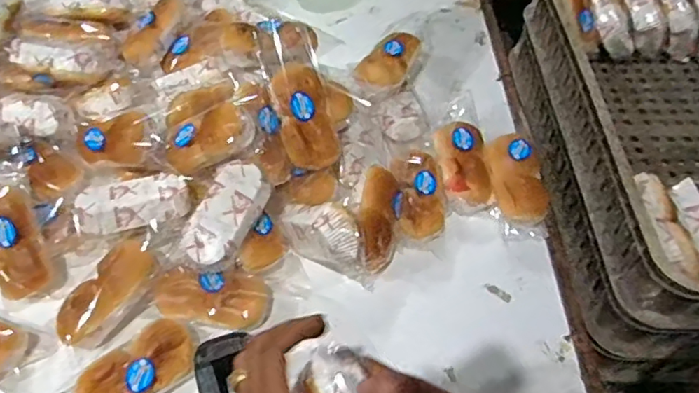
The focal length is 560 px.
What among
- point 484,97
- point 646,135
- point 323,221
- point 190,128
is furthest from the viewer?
point 484,97

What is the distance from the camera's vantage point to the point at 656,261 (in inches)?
23.41

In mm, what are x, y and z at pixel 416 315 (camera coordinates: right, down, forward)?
(81, 150, 698)

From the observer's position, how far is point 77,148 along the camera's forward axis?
784 millimetres

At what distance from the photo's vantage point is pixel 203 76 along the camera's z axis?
877 millimetres

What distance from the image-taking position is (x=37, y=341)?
25.45 inches

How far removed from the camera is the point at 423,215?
29.26 inches

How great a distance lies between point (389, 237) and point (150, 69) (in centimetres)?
48.8

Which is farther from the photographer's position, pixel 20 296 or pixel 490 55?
pixel 490 55

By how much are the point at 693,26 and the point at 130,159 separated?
0.819m

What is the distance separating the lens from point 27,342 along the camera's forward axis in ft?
2.099

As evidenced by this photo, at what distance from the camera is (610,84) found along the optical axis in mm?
860

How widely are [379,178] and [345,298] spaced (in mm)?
159

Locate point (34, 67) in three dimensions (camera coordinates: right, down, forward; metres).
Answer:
(-0.461, -0.187, 0.789)

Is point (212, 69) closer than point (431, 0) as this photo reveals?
Yes

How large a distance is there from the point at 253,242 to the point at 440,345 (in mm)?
269

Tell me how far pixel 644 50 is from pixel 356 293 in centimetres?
56.8

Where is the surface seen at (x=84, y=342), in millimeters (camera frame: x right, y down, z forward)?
(-313, 173, 624)

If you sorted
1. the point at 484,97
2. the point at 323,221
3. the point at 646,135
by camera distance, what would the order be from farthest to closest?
the point at 484,97 → the point at 646,135 → the point at 323,221

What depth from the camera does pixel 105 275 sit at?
650 millimetres

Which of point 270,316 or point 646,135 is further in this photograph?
point 646,135

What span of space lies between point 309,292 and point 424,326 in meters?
0.149

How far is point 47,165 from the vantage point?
77.4 cm
